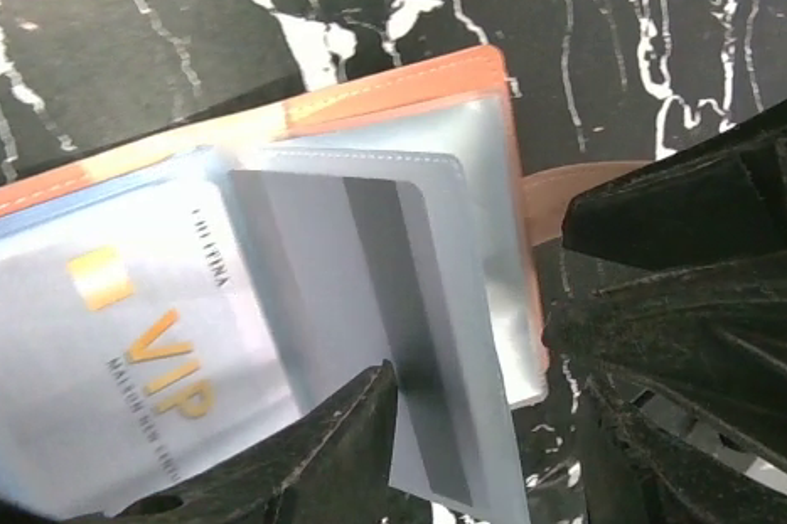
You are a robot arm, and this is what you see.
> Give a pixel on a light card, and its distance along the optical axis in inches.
(118, 351), 5.2 in
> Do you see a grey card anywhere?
Yes
